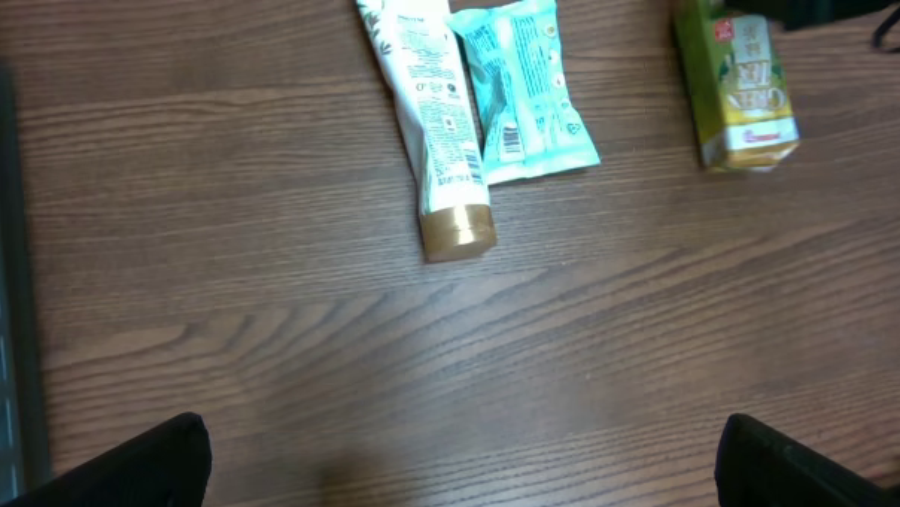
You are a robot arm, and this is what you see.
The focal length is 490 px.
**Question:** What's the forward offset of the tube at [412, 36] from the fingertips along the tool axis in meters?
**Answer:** About 0.295 metres.

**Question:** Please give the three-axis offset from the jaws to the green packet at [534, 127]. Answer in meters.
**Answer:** Right 0.056 metres; up 0.012 metres; forward 0.279 metres.

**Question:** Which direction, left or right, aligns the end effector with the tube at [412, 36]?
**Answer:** Left.

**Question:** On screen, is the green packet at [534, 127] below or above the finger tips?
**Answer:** Above.

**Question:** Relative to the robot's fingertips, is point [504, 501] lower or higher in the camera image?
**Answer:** Lower.

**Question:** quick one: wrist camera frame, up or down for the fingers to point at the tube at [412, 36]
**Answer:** Up.

